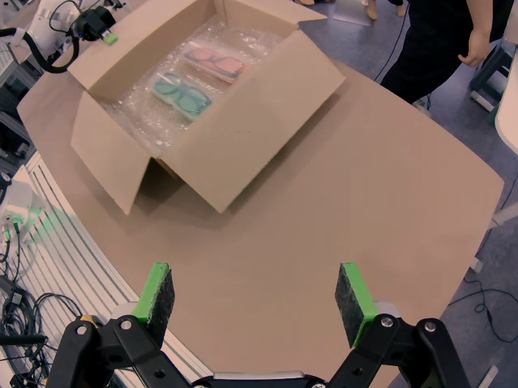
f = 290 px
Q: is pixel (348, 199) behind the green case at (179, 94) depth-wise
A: no
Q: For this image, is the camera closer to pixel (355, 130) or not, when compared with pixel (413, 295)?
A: no
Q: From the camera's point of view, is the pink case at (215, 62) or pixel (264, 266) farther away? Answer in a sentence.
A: The pink case at (215, 62) is farther.
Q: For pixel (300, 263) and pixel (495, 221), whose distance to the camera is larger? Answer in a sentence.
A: I'd go with pixel (495, 221).
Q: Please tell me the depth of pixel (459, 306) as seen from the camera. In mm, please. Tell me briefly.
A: Roughly 1007 millimetres from the viewpoint.
